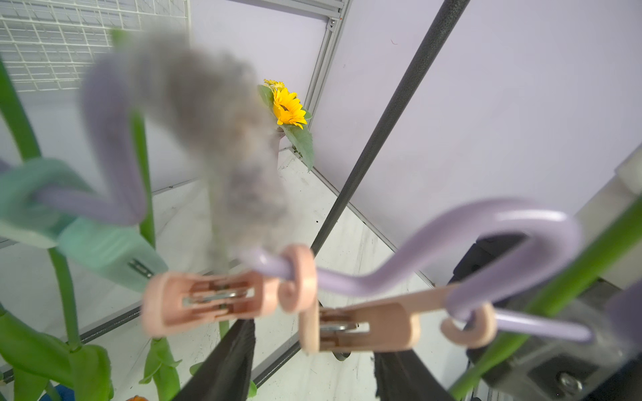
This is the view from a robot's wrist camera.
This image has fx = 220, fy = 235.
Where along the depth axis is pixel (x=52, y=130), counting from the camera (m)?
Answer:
Approximately 0.333 m.
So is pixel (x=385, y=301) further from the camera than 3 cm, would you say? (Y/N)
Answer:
Y
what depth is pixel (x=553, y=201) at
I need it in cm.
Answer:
42.9 cm, roughly.
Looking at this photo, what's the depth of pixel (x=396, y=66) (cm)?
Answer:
I'd say 52.8 cm.
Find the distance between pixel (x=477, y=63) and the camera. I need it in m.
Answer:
Pixel (x=477, y=63) sits about 0.432 m away.
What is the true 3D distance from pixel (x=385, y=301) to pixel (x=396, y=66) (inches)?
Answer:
~22.8 in
